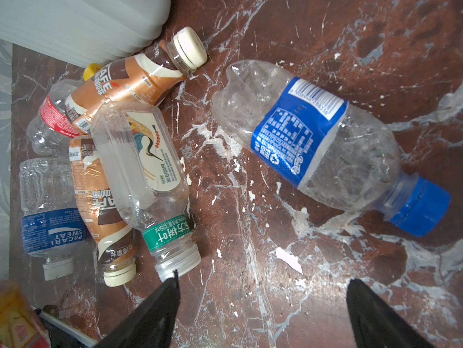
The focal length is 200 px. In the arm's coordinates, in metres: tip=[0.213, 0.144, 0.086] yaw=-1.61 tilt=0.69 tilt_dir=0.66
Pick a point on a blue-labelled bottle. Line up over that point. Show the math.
Blue-labelled bottle: pixel (330, 148)
Going straight down, the gripper lands at: (301, 244)
Offset right in the image ≈ 0.028 m
Offset up in the image ≈ 0.068 m
Image right, in the arm's axes = (cos(yaw), sin(yaw)) = (cos(-1.61), sin(-1.61)) = (-0.039, -0.999)
Image up, in the arm's axes = (-sin(yaw), cos(yaw)) = (0.999, -0.039)
Move = offset right · image right + offset up · image up = 0.028 · (-0.039, -0.999) + 0.068 · (0.999, -0.039) = (0.067, -0.031) m
New position = tip + move = (0.213, 0.144) + (0.067, -0.031) = (0.280, 0.113) m
Distance to move = √(0.067² + (-0.031)²) = 0.074 m
Lined up to begin with (within 0.02 m)? 0.074 ≥ 0.02, so no
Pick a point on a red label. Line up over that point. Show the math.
Red label: pixel (54, 119)
Going straight down, the gripper lands at: (301, 244)
Offset right in the image ≈ -0.292 m
Offset up in the image ≈ 0.123 m
Image right, in the arm's axes = (cos(yaw), sin(yaw)) = (cos(-1.61), sin(-1.61)) = (-0.039, -0.999)
Image up, in the arm's axes = (-sin(yaw), cos(yaw)) = (0.999, -0.039)
Move = offset right · image right + offset up · image up = -0.292 · (-0.039, -0.999) + 0.123 · (0.999, -0.039) = (0.134, 0.287) m
New position = tip + move = (0.213, 0.144) + (0.134, 0.287) = (0.347, 0.431) m
Distance to move = √(0.134² + 0.287²) = 0.317 m
Lined up to begin with (within 0.02 m)? 0.317 ≥ 0.02, so no
